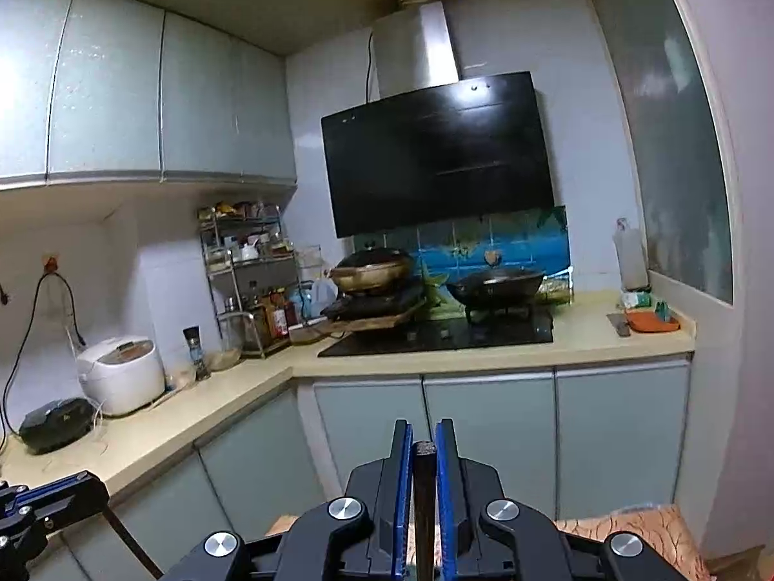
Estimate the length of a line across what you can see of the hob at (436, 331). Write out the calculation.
True size ≈ 74.8 cm
Edge pixels: (339, 339), (553, 323)
Apparent size = sqrt((553 - 339)^2 + (339 - 323)^2) = 215 px
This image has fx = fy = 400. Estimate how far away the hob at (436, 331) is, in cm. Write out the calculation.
Distance = focal length * true size / apparent size = 400 * 74.8 / 215 = 139.2 cm
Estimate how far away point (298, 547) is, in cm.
6.2
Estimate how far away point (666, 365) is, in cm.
89.7
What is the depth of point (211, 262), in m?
1.331
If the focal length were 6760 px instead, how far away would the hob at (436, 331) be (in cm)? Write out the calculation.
Distance = focal length * true size / apparent size = 6760 * 74.8 / 215 = 2351.9 cm
